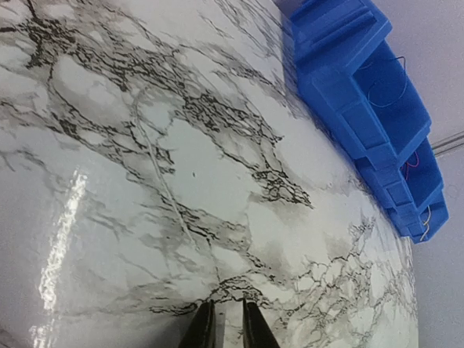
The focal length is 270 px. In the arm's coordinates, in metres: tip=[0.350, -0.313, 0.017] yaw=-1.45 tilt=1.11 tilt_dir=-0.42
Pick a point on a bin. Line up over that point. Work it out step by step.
Bin: at (339, 30)
Where the gripper would land: (210, 312)
Offset right in the picture ≈ 0.098 m
Offset up in the picture ≈ 0.229 m
Picture right, in the arm's axes = (cos(yaw), sin(yaw)) = (cos(-1.45), sin(-1.45)) = (0.121, -0.993)
Picture up, in the arm's axes = (-sin(yaw), cos(yaw)) = (0.993, 0.121)
Move = offset right × picture right + offset up × picture up = 0.098 × (0.121, -0.993) + 0.229 × (0.993, 0.121) = (0.239, -0.070) m
Target = tip + move = (0.350, -0.313) + (0.239, -0.070) = (0.589, -0.383) m
Distance to move = √(0.239² + (-0.070)²) = 0.249 m
Lined up to begin with (within 0.02 m)? 0.249 ≥ 0.02, so no
